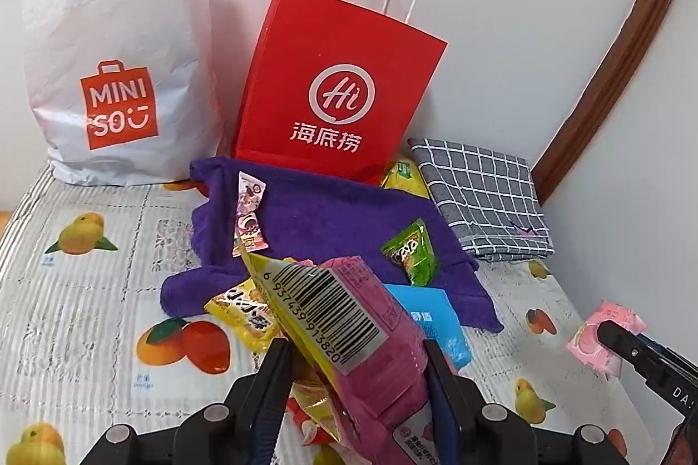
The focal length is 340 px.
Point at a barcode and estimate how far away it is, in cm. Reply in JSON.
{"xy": [318, 300], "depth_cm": 9.6}
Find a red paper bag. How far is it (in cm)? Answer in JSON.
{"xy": [339, 76], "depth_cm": 37.2}
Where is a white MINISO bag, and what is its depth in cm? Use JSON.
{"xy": [117, 21], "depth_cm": 20.1}
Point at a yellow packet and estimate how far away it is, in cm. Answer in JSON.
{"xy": [404, 176], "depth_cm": 53.7}
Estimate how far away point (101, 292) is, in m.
0.252
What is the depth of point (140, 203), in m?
0.345
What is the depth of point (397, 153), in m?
0.588
